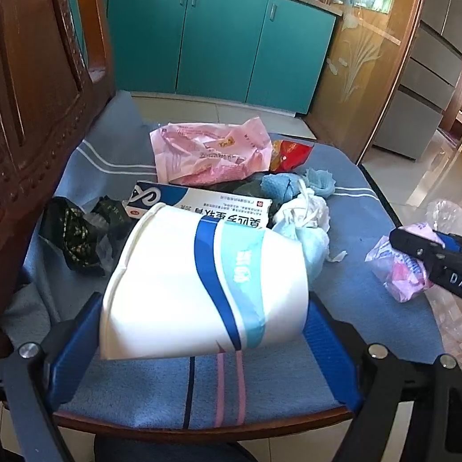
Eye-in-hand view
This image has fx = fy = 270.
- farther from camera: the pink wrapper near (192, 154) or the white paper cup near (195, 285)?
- The pink wrapper
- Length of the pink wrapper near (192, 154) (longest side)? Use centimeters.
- 14.3 cm
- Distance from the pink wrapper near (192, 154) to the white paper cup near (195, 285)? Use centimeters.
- 21.7 cm
